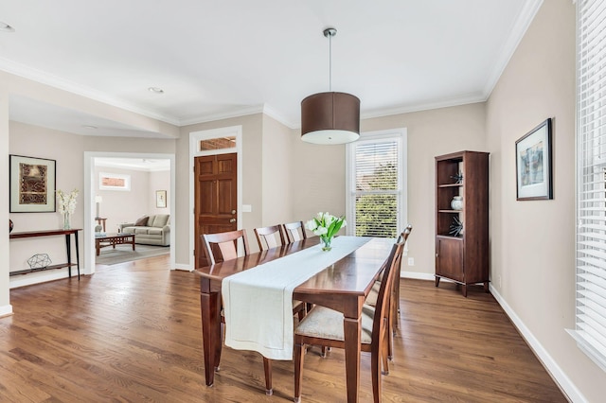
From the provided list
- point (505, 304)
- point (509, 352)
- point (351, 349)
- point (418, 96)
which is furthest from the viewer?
point (418, 96)

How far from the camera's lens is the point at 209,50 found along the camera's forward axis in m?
2.86

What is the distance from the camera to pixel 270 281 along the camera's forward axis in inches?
63.7

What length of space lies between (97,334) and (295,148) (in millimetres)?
3824

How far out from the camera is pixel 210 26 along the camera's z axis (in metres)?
2.48

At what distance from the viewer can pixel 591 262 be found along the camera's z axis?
1.54m

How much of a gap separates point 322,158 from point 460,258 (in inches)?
102

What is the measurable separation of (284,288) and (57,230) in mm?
4674

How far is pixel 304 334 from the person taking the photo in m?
1.63

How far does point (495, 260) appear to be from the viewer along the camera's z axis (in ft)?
11.4

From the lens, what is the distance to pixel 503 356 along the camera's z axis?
7.17 feet

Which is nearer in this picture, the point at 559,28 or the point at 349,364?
the point at 349,364

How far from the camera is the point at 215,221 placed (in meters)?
4.82

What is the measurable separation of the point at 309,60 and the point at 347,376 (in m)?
2.83

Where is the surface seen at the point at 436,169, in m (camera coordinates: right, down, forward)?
(1.82, -0.43, 4.01)

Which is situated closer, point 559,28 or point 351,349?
point 351,349

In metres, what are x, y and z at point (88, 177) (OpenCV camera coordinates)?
(-3.65, -0.41, 4.98)

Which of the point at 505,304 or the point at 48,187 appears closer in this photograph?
the point at 505,304

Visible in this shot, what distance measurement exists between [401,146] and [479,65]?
4.86 ft

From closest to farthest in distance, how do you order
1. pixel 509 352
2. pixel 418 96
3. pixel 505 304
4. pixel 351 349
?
pixel 351 349 < pixel 509 352 < pixel 505 304 < pixel 418 96

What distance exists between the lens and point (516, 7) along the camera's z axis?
7.38 feet

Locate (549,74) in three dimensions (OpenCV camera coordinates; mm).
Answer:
(1681, -868, 1992)

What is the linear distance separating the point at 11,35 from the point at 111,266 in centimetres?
403
